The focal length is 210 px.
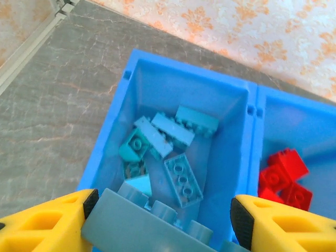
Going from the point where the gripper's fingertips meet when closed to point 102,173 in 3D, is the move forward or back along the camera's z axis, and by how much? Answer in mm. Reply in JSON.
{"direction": "forward", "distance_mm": 116}

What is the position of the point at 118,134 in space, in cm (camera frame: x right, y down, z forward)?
(-5.5, 1.0, 24.3)

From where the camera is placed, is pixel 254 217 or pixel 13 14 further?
pixel 13 14

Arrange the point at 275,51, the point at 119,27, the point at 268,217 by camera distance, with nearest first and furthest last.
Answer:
the point at 268,217
the point at 275,51
the point at 119,27

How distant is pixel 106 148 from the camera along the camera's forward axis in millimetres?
207

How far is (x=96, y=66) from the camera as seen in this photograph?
0.356m

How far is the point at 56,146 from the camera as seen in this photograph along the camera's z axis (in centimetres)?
30.1

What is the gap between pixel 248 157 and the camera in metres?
0.208

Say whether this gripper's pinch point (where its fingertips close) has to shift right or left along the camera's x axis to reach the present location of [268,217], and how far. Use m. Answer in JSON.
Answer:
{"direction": "right", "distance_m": 0.033}

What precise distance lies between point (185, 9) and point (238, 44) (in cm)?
11.3

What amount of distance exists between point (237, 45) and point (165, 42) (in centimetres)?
13.5

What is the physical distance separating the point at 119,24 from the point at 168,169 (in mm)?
292

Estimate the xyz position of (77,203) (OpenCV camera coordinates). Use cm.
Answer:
(-3.3, 2.9, 7.6)

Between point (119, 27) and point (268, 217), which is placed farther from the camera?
point (119, 27)

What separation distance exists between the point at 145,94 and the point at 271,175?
21.7 centimetres

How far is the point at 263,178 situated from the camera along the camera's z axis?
29.2 centimetres

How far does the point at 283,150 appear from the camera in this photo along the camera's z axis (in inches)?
12.11

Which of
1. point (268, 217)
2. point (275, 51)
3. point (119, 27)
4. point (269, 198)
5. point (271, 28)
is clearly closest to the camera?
point (268, 217)

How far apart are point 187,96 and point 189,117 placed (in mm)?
35

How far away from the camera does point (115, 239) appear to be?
2.68 inches

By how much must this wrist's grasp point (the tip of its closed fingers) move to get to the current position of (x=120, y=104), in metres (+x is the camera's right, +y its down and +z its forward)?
(-0.047, -0.057, 0.121)

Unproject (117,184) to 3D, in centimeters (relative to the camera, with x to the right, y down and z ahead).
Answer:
(-6.6, 7.9, 28.3)

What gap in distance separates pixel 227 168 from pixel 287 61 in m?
0.257

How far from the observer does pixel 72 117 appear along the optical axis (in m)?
0.319

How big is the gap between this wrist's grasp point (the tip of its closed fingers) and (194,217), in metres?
0.215

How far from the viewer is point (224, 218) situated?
0.202m
